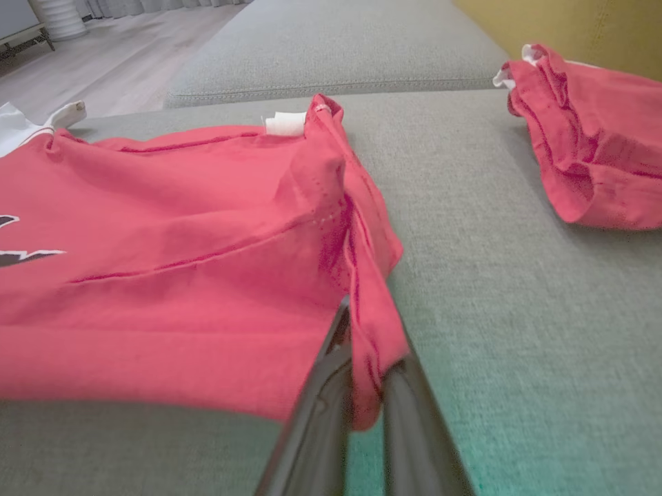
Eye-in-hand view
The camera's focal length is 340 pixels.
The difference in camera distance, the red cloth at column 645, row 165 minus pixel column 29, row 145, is -4.5 in.
